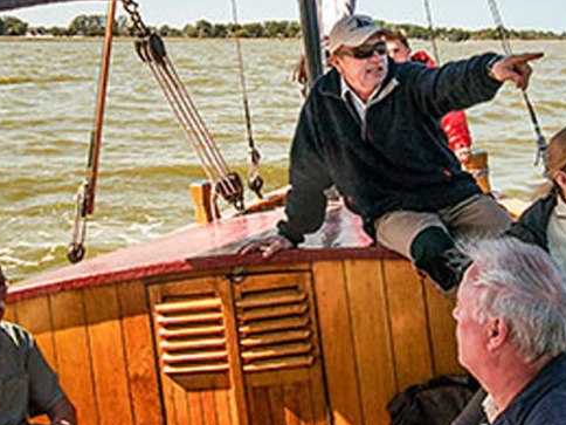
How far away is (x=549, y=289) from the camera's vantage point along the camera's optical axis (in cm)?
157

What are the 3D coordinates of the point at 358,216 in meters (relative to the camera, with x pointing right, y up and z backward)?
(0.26, -0.01, -3.27)

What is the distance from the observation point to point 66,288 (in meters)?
3.30

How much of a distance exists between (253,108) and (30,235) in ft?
45.4

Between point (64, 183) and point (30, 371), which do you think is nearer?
point (30, 371)

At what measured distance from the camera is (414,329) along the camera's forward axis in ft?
10.2

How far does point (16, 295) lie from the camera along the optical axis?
3.35 metres

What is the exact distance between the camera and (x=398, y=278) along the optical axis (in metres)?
3.12

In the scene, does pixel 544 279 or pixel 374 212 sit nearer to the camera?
pixel 544 279

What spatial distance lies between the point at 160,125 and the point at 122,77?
16.6 metres

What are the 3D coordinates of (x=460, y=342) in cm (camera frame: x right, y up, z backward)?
(31, -22, -166)

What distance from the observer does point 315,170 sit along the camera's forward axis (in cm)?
322

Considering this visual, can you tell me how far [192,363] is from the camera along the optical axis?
3.25 metres

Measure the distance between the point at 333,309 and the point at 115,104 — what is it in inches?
939

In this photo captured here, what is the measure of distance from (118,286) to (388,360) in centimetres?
92

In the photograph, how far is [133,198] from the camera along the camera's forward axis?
14.0m

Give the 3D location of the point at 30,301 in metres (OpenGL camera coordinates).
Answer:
(-0.84, -0.30, -3.35)

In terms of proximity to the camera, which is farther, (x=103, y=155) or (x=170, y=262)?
(x=103, y=155)

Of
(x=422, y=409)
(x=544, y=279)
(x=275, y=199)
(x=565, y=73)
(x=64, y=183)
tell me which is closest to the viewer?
(x=544, y=279)

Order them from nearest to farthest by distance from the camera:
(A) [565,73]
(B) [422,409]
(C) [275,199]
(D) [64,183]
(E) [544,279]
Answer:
(E) [544,279] → (B) [422,409] → (C) [275,199] → (D) [64,183] → (A) [565,73]

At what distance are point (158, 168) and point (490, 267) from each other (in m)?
14.6

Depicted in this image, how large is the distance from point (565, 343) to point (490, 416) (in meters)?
0.27

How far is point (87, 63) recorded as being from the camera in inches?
1956
